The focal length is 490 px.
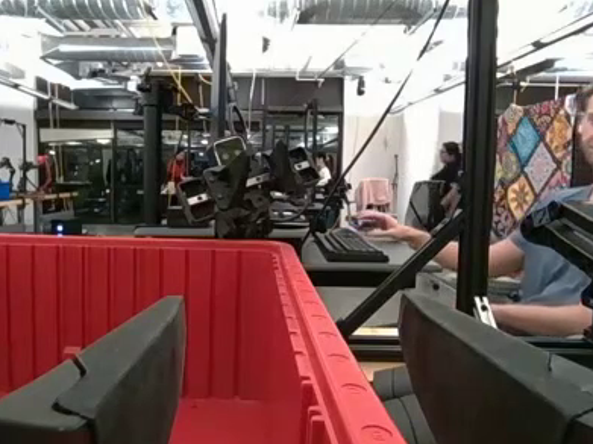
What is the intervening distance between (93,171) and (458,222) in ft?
19.086

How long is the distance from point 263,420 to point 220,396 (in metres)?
0.091

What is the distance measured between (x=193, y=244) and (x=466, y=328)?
20.98 inches

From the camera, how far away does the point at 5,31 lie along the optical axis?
4.874 m

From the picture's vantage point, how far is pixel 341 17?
4.679m

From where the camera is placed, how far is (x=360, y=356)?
77.5 cm

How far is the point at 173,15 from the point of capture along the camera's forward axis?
4.633 meters

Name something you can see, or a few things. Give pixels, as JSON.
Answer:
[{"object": "person", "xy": [552, 264]}]

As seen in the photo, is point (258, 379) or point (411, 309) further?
point (258, 379)

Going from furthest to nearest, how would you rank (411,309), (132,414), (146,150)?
(146,150) → (411,309) → (132,414)

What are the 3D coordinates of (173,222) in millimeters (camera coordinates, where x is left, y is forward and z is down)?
(334, 1299, 0)

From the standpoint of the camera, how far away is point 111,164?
19.108ft

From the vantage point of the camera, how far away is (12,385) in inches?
22.99

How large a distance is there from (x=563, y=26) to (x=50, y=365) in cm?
523.4

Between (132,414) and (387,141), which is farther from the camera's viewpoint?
(387,141)

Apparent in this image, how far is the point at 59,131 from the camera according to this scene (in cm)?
580.9

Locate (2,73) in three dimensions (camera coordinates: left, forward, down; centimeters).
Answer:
(334.1, 522.5, -169.1)

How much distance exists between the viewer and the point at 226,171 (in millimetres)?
591
